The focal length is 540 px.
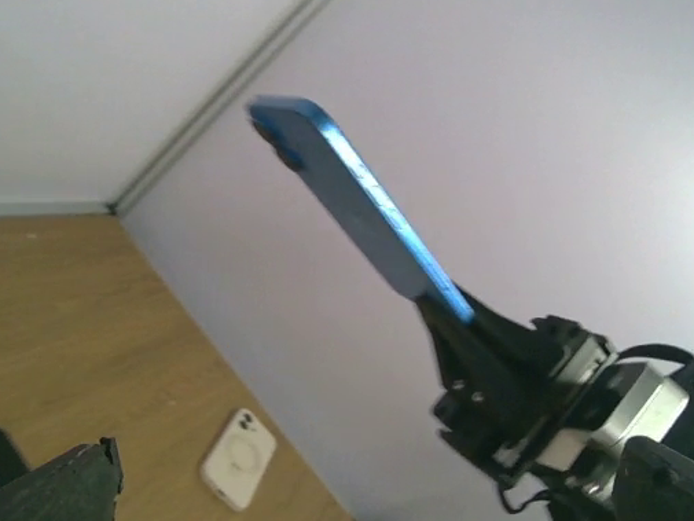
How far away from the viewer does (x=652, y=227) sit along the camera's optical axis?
718 mm

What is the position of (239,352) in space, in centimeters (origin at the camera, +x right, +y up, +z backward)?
(-17.8, -15.4, -89.9)

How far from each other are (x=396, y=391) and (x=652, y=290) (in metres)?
0.396

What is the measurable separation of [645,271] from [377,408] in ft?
1.449

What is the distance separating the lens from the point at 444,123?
0.777 m

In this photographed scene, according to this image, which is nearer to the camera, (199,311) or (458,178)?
(458,178)

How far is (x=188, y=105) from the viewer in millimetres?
835

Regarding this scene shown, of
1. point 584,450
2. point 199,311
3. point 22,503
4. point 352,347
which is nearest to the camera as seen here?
point 22,503

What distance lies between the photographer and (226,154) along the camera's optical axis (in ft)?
2.860

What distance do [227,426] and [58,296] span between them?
275 millimetres

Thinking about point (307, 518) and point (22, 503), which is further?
point (307, 518)

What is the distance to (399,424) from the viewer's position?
0.845 meters

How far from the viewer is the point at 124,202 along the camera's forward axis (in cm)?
91.2

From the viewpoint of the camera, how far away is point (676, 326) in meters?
0.722

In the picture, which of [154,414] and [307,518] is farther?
[307,518]

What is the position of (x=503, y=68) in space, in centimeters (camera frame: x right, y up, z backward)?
(21.7, 26.6, -74.8)

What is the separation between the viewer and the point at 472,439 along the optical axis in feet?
0.996

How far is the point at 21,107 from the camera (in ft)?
1.944

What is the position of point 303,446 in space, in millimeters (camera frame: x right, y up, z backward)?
(-73, -309, -887)

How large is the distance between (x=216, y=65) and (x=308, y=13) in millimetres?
155

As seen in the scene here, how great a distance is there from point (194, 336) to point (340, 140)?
26.66 inches

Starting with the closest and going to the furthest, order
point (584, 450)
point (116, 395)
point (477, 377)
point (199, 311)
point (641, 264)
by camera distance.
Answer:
1. point (584, 450)
2. point (477, 377)
3. point (116, 395)
4. point (641, 264)
5. point (199, 311)

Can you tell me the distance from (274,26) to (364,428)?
63.4cm
